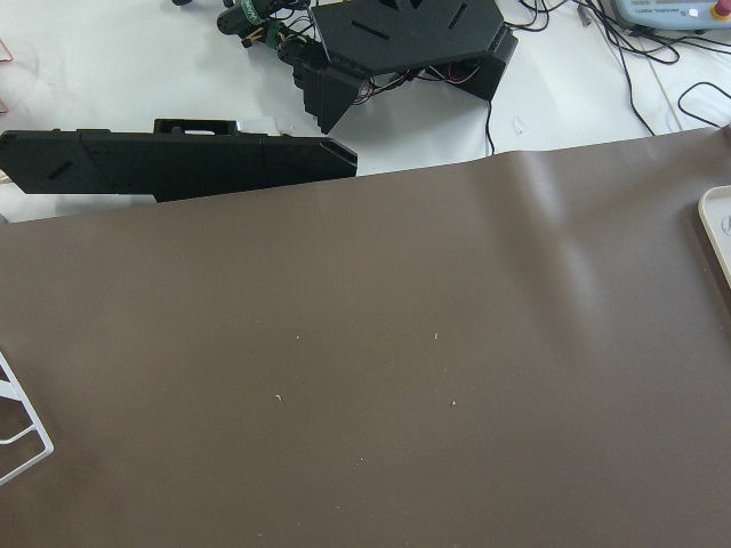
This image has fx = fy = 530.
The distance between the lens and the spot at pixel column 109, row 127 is 0.724 m.
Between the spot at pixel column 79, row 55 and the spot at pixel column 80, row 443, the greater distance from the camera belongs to the spot at pixel column 79, row 55.
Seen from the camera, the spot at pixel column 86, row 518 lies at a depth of 0.473 m.
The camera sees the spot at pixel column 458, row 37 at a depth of 0.680 m.
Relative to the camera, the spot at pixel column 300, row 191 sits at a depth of 0.607 m.
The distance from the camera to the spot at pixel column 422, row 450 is 0.527 m.
